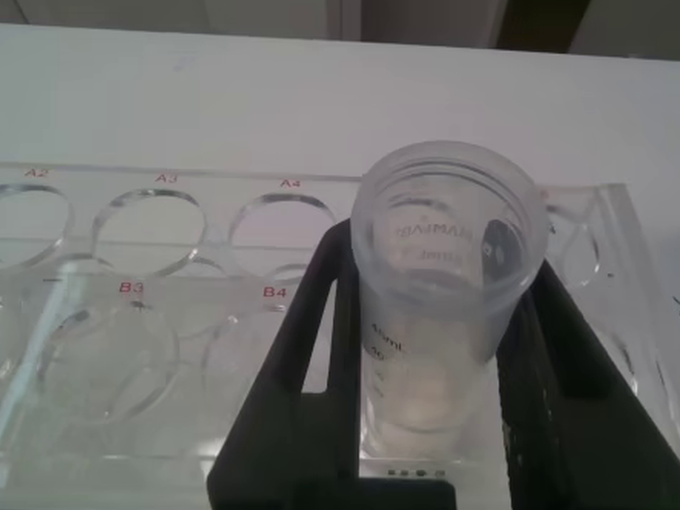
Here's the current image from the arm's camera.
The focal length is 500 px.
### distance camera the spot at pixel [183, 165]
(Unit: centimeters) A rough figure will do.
24 centimeters

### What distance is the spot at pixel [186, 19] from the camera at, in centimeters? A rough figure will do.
107 centimeters

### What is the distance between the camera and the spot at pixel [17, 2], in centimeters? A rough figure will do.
109 centimeters

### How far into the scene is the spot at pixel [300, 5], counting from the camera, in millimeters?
805 millimeters

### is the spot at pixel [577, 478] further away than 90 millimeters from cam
no

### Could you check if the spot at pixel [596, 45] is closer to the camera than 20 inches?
no

